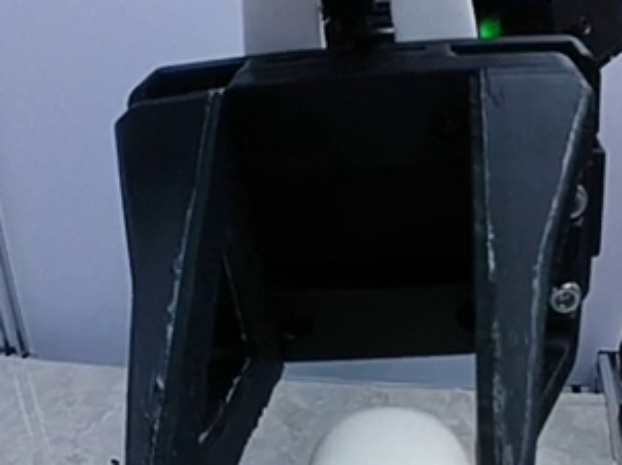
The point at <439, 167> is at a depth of 14.1cm.
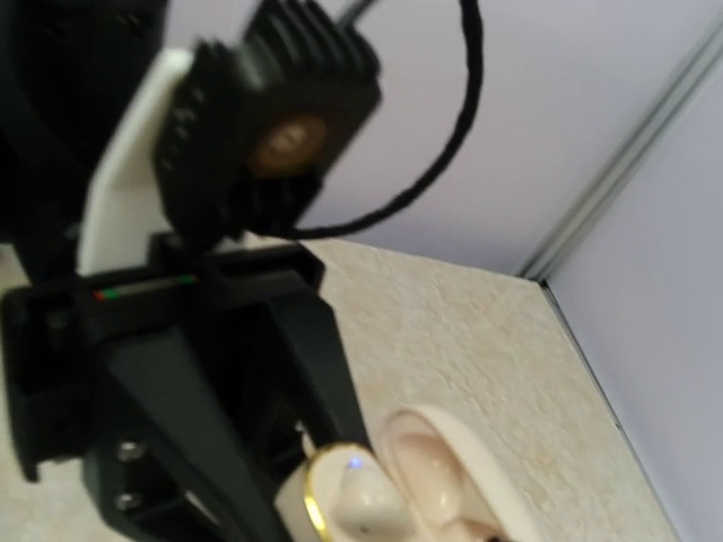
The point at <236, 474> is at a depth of 11.6cm.
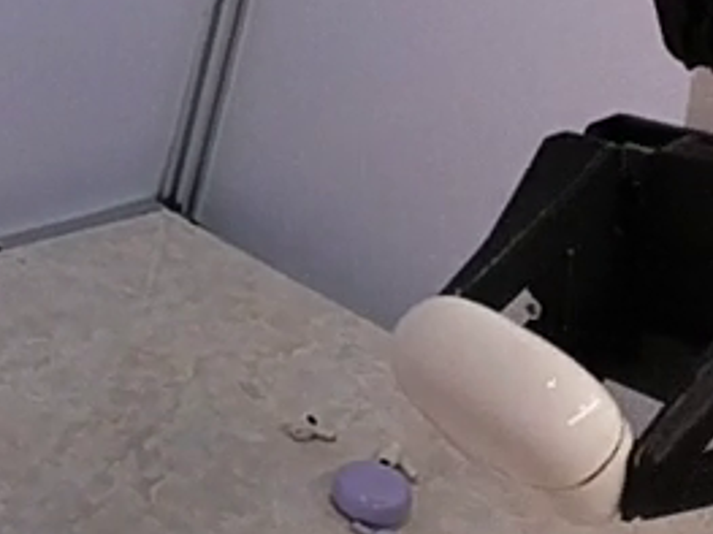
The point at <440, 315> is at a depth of 18.3cm.
